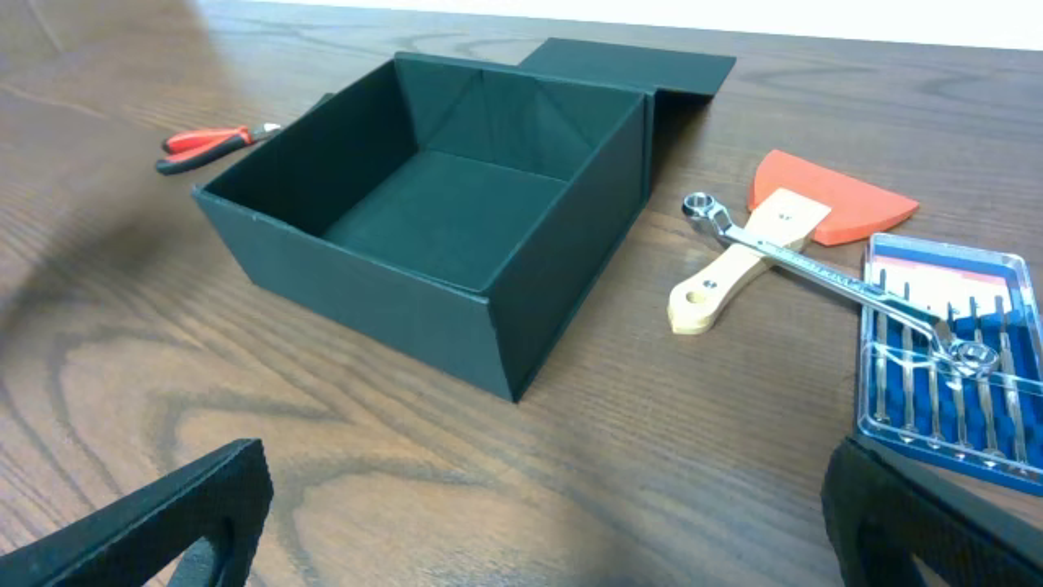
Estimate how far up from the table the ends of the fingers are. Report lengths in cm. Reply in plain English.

The drop is 13.8 cm.

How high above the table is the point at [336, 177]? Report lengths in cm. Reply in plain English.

Its height is 3.4 cm.

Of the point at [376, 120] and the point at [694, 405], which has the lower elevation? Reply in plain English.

It's the point at [694, 405].

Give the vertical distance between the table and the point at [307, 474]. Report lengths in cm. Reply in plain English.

It's 0.0 cm up.

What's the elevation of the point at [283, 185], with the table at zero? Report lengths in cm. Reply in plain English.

Its height is 5.2 cm.

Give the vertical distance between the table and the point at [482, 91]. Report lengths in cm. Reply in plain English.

Its height is 6.6 cm.

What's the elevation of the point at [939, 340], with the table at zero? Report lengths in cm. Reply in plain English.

It's 2.3 cm up.

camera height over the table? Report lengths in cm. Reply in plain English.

It's 22.9 cm up.

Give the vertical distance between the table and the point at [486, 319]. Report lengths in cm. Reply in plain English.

Its height is 6.7 cm.

